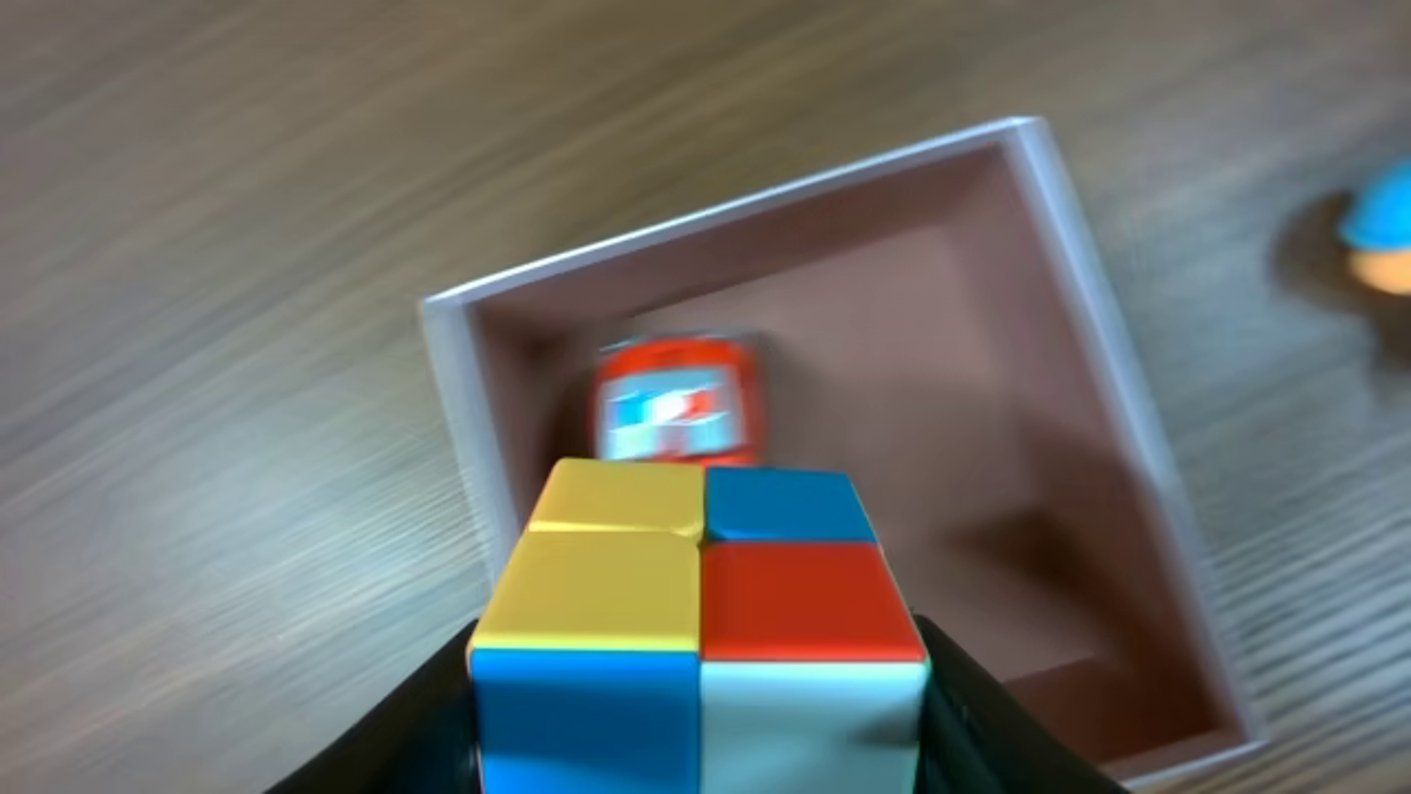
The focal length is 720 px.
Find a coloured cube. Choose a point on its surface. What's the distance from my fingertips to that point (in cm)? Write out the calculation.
Where the fingertips would meet: at (698, 652), depth ≈ 9.5 cm
Coloured cube: at (781, 506), depth ≈ 10.6 cm
Ahead = object depth − fingertip depth = 10.6 − 9.5 = 1.1 cm
Right of the fingertips ≈ 1.2 cm
Down from the fingertips ≈ -1.8 cm
Straight-line distance = √(ahead² + right² + down²) = √(1.1² + 1.2² + (-1.8)²) = 2.4 cm
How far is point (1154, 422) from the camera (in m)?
0.291
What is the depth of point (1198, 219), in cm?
29.9
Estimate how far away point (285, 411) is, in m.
0.312
